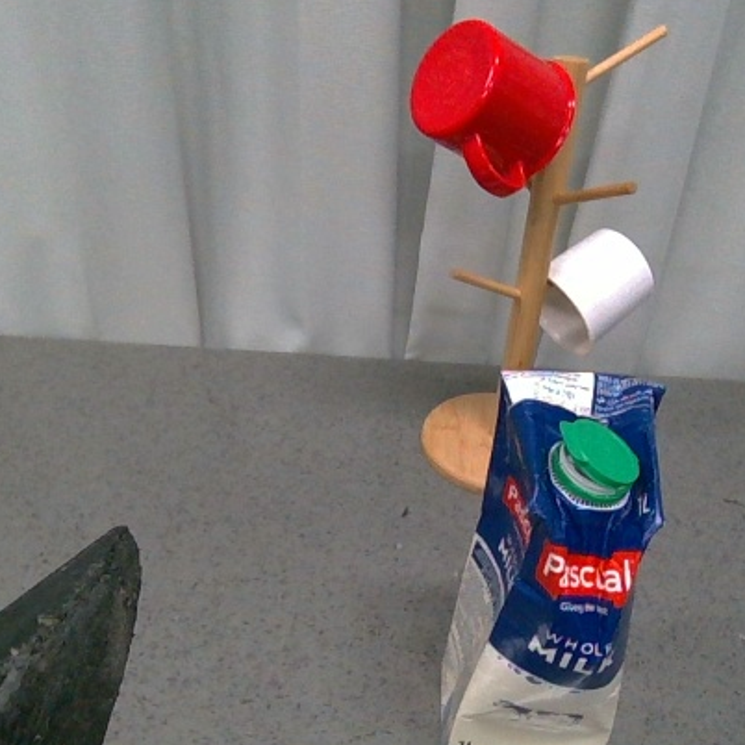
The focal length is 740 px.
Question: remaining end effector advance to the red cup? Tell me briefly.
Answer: 0.344 metres along the approach axis.

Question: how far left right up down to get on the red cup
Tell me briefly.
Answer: That's 0.053 metres to the right and 0.018 metres up.

